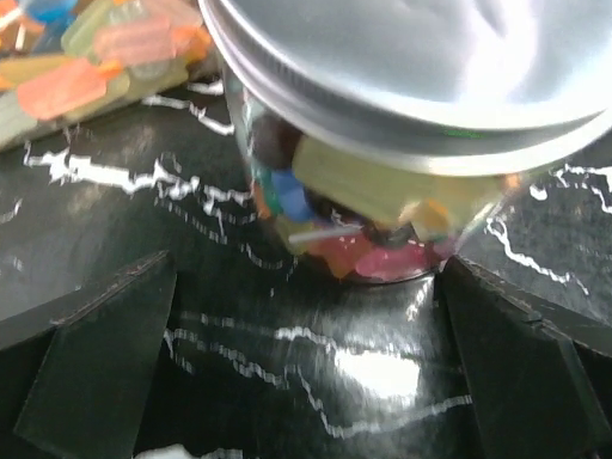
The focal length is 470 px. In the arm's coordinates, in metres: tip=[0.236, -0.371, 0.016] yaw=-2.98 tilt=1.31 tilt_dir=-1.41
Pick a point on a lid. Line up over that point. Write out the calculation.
Lid: at (401, 26)
Going straight down, the gripper lands at: (310, 271)
Gap right in the picture: about 0.015 m
Gap up in the picture: about 0.003 m
Picture right, in the arm's axes = (cos(yaw), sin(yaw)) = (cos(-2.98), sin(-2.98)) = (-0.987, -0.161)
Picture up, in the arm's axes = (-sin(yaw), cos(yaw)) = (0.161, -0.987)
Move = gap right * picture right + gap up * picture up = 0.015 * (-0.987, -0.161) + 0.003 * (0.161, -0.987) = (-0.014, -0.005) m
Target = tip + move = (0.236, -0.371) + (-0.014, -0.005) = (0.222, -0.376) m
Length of the move = sqrt((-0.014)^2 + (-0.005)^2) = 0.015 m
Lined up already (within 0.02 m)? 0.015 < 0.02, so yes
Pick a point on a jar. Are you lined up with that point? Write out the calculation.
Jar: at (401, 92)
Going straight down, the gripper lands at: (310, 271)
Gap right in the picture: about 0.014 m
Gap up in the picture: about -0.007 m, after correcting for the viewing angle (in raw pixels, the point is above the landing spot)
Picture right, in the arm's axes = (cos(yaw), sin(yaw)) = (cos(-2.98), sin(-2.98)) = (-0.987, -0.161)
Picture up, in the arm's axes = (-sin(yaw), cos(yaw)) = (0.161, -0.987)
Move = gap right * picture right + gap up * picture up = 0.014 * (-0.987, -0.161) + (-0.007) * (0.161, -0.987) = (-0.015, 0.005) m
Target = tip + move = (0.236, -0.371) + (-0.015, 0.005) = (0.221, -0.366) m
Length of the move = sqrt((-0.015)^2 + 0.005^2) = 0.016 m
Lined up (within 0.02 m)? 0.016 < 0.02, so yes
